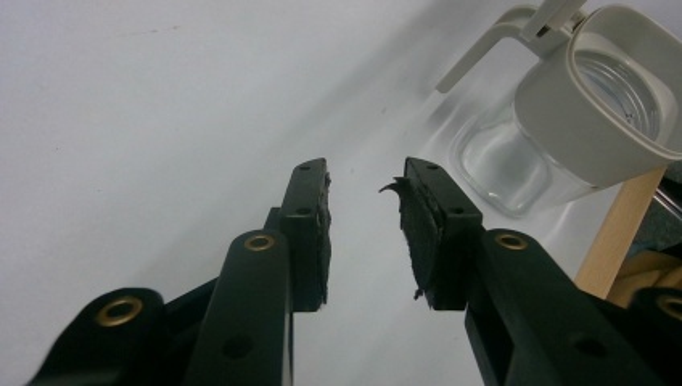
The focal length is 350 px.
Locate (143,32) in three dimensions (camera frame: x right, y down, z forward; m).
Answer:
(-0.131, -0.107, 0.230)

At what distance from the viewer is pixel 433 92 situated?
266 millimetres

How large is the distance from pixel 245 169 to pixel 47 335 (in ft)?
0.411

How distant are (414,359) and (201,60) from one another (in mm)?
230

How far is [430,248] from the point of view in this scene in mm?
86

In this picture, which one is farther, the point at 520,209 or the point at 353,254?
the point at 520,209

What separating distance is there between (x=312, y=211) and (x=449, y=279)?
37 millimetres

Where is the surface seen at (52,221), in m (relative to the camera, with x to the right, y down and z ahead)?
(-0.152, 0.015, 0.182)

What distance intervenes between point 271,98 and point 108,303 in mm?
191

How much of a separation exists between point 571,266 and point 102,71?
336 mm

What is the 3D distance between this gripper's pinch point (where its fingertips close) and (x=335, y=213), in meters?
0.106

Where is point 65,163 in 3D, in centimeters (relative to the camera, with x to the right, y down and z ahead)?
(-15.3, -1.7, 19.2)

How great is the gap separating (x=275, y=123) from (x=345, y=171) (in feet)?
0.181

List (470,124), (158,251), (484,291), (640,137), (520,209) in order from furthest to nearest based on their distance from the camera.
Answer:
(470,124)
(520,209)
(158,251)
(640,137)
(484,291)

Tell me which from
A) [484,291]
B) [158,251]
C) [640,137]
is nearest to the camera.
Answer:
[484,291]

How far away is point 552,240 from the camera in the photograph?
0.247 m

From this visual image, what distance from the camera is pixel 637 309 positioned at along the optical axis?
64 millimetres

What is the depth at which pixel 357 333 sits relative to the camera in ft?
0.643

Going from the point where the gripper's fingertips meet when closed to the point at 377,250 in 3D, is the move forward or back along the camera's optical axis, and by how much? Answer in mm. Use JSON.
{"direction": "forward", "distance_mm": 103}

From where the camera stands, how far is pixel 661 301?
64 mm

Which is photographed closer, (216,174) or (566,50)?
(566,50)

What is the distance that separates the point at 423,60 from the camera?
275mm

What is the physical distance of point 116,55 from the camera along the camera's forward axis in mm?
220

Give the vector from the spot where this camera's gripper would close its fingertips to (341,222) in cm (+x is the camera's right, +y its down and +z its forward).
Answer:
(-1.0, 1.6, 10.4)

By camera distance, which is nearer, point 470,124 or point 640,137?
point 640,137

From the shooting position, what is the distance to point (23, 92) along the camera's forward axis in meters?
0.201

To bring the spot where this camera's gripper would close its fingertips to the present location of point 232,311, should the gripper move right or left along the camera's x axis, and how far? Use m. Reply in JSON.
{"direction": "left", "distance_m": 0.028}
